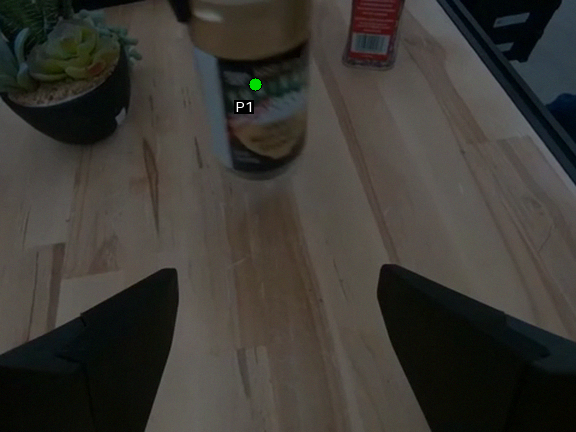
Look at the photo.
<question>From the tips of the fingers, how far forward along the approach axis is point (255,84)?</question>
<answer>9.3 cm</answer>
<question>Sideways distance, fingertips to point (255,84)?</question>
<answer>left 0.6 cm</answer>
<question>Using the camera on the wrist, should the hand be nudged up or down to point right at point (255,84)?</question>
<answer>up</answer>
